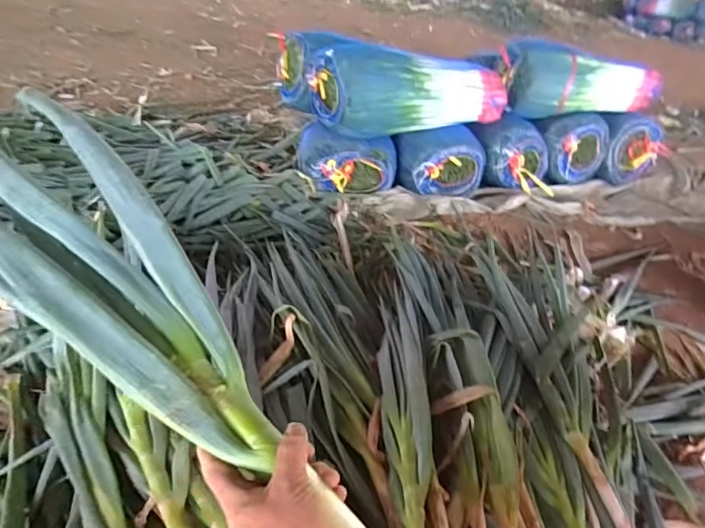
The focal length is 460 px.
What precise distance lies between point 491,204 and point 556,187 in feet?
1.458

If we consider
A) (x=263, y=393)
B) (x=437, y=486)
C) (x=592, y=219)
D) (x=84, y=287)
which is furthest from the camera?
(x=592, y=219)

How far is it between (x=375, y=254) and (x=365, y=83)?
541 millimetres

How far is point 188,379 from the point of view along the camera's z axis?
39.8 cm

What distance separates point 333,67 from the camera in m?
1.474

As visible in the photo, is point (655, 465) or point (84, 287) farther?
point (655, 465)

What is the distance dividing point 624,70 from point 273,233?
1609 millimetres

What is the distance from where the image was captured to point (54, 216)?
0.473 metres

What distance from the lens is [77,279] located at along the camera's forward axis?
0.440m

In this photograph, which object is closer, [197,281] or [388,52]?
[197,281]

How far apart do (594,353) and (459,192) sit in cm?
85.7

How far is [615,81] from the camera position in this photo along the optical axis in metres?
1.876

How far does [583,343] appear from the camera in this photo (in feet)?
3.454

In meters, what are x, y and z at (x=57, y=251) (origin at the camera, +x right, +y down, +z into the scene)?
(-0.271, -0.012, 0.460)

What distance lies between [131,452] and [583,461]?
79.1 cm

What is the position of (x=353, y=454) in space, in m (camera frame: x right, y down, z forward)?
(0.004, 0.317, 0.777)

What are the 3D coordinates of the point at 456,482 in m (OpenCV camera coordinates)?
(0.174, 0.365, 0.760)

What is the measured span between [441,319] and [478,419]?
11.40 inches

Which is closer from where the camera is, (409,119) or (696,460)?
(696,460)

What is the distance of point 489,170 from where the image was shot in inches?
70.63

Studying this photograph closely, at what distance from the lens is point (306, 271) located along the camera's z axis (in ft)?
3.830

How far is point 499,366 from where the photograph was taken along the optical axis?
100.8 cm

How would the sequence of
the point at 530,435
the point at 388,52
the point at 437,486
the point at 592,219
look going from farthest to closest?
the point at 592,219 > the point at 388,52 > the point at 530,435 > the point at 437,486
